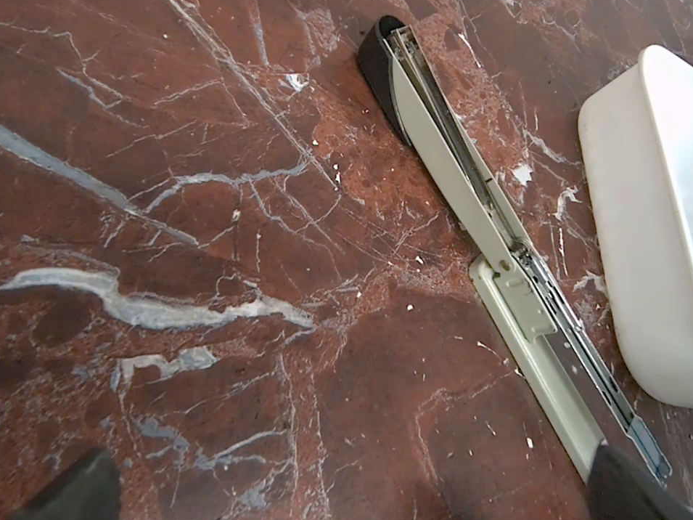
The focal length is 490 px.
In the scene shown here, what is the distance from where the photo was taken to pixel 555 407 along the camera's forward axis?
0.933ft

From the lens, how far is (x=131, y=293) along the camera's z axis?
18.6 cm

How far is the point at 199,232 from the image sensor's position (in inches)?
8.05

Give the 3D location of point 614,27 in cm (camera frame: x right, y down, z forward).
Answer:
(27.6, -22.5, 47.7)

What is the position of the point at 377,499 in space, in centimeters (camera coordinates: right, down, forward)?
(1.3, 9.3, 22.1)

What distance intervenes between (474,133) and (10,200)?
0.835 feet

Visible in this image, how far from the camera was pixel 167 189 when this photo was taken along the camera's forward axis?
20.1 cm

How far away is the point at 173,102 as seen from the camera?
0.210 m

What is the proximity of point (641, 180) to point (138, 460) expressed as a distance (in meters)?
0.327

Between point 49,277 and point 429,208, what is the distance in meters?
0.186

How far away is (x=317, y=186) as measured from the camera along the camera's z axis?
241mm

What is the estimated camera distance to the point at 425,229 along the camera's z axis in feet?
0.893

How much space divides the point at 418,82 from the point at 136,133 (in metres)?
0.144

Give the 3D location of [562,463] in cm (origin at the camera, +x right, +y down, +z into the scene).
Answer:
(12.0, 10.3, 28.6)

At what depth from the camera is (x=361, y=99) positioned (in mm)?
269

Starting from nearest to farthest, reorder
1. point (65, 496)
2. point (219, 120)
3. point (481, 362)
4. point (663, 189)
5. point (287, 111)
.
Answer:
point (65, 496)
point (219, 120)
point (287, 111)
point (481, 362)
point (663, 189)

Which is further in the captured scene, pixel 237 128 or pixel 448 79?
pixel 448 79

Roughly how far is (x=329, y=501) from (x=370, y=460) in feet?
0.078

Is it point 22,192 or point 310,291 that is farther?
point 310,291

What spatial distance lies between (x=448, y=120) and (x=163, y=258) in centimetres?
16.2

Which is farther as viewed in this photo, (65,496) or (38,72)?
(38,72)

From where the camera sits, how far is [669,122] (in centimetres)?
40.4

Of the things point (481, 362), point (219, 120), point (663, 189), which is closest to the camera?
point (219, 120)
